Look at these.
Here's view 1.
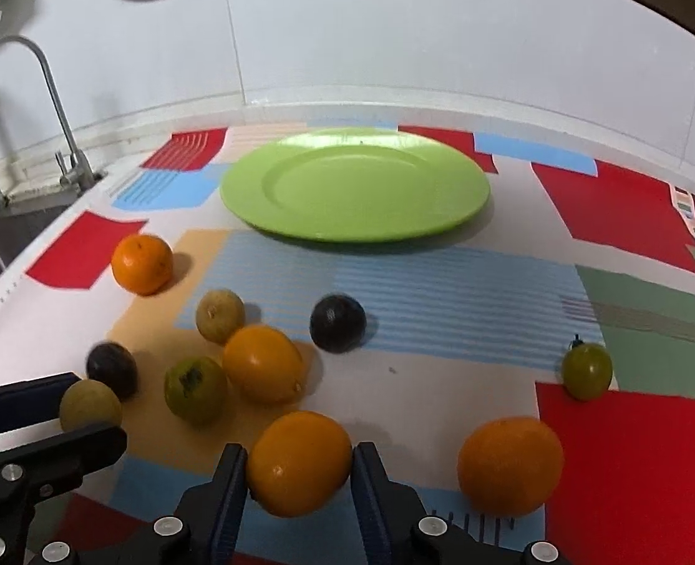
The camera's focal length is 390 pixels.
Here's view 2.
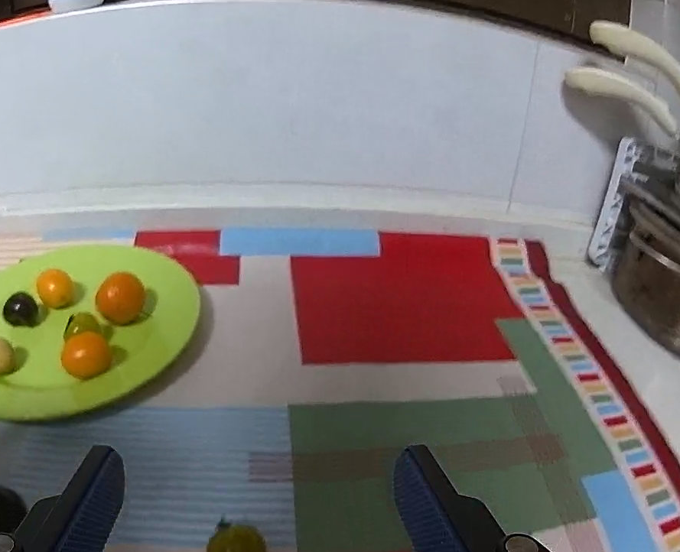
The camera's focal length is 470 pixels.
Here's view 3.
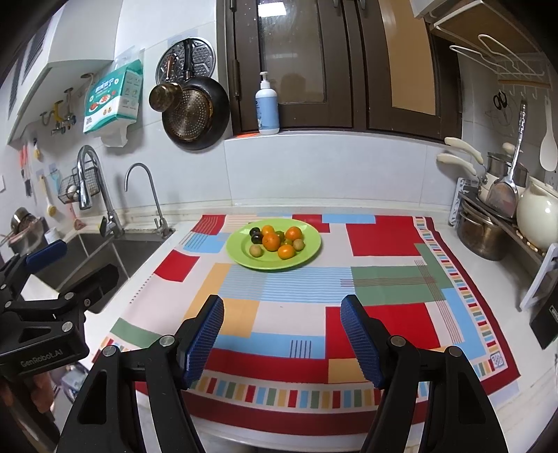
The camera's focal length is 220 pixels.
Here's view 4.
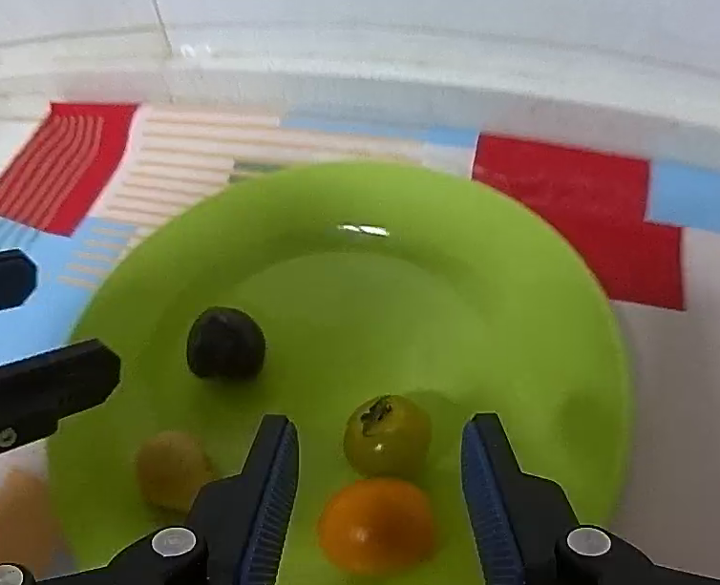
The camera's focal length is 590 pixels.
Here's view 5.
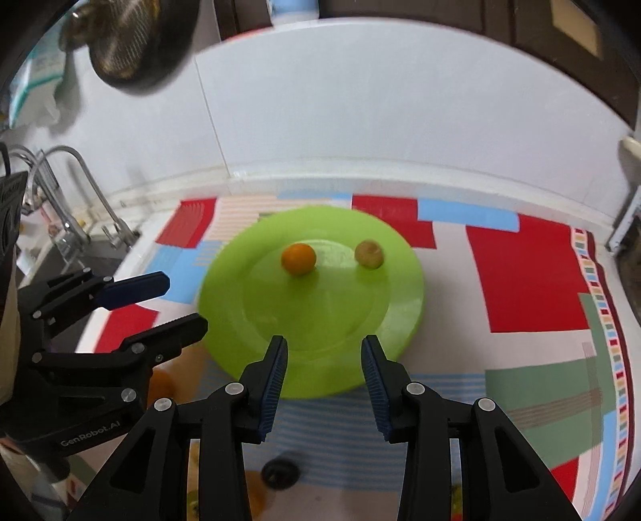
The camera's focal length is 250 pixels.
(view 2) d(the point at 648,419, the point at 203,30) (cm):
49.6
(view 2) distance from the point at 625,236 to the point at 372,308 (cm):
32.8
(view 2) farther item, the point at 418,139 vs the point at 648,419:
point at 418,139
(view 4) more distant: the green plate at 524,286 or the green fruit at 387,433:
green plate
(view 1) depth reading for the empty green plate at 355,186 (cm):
31.5
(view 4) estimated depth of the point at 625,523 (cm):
17.5
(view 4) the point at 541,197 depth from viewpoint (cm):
25.6
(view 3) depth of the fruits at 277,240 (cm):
46.8
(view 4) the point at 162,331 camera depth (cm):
23.6
